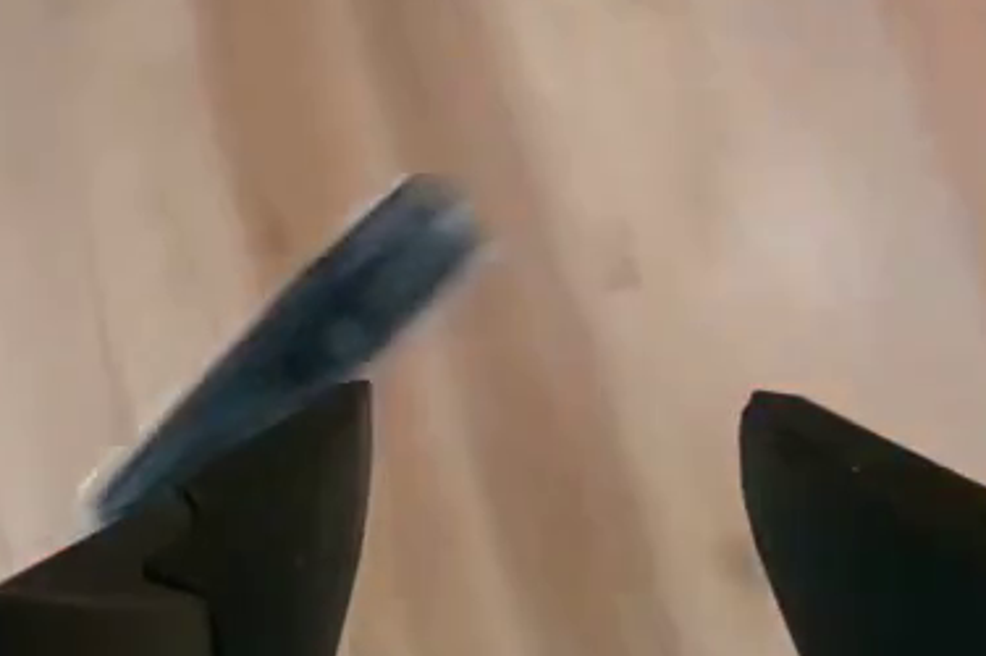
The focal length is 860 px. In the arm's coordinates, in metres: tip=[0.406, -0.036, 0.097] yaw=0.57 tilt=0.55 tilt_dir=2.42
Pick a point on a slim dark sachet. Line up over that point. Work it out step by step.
Slim dark sachet: pixel (292, 345)
Where the gripper would land: (591, 414)
Offset right in the image ≈ -0.079 m
Offset up in the image ≈ 0.017 m
Image right, in the arm's axes = (cos(yaw), sin(yaw)) = (cos(0.57), sin(0.57)) = (0.842, 0.540)
Image up, in the arm's axes = (-sin(yaw), cos(yaw)) = (-0.540, 0.842)
Move = offset right × image right + offset up × image up = -0.079 × (0.842, 0.540) + 0.017 × (-0.540, 0.842) = (-0.076, -0.028) m
New position = tip + move = (0.406, -0.036) + (-0.076, -0.028) = (0.330, -0.064) m
Distance to move = √((-0.076)² + (-0.028)²) = 0.081 m
Lined up before the move (within 0.02 m)? 0.081 ≥ 0.02, so no
